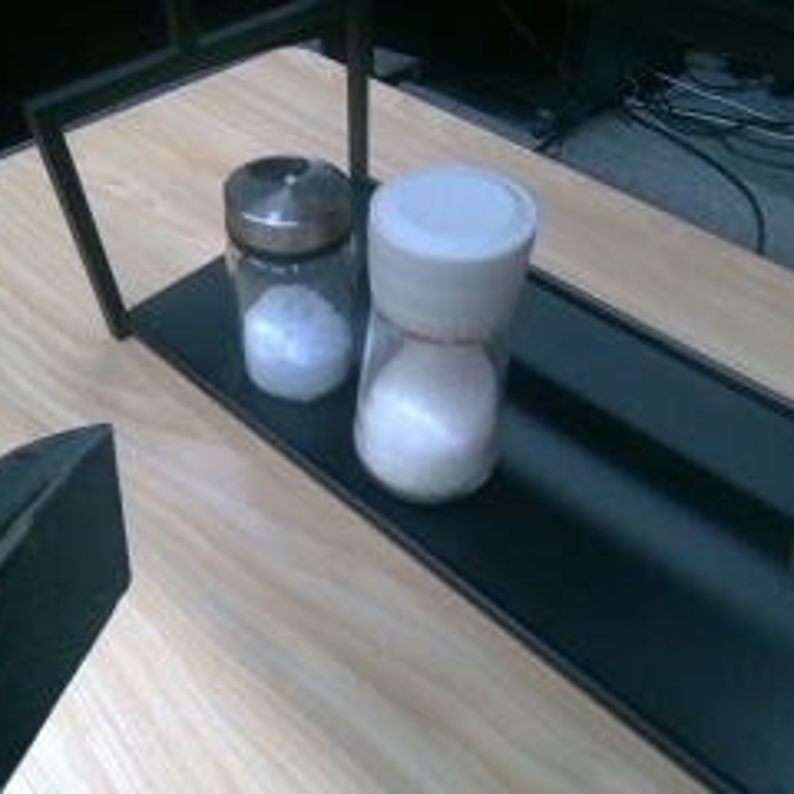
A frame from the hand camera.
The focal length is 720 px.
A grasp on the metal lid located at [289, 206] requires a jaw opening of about 50mm.
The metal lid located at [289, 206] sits 287mm from the camera.
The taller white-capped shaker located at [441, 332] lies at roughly 245mm from the camera.
